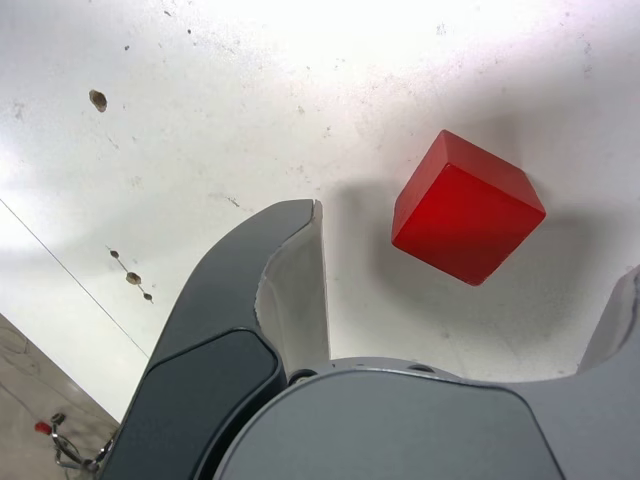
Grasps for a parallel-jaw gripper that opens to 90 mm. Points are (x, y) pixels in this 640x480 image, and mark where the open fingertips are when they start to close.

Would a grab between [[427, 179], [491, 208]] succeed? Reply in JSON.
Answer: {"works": false, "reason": "too_narrow"}

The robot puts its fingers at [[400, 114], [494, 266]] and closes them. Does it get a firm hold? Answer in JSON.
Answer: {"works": true}

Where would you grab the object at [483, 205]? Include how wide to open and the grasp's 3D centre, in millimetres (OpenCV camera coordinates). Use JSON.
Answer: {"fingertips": [[394, 256], [503, 94]], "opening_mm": 85, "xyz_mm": [54, -23, 169]}

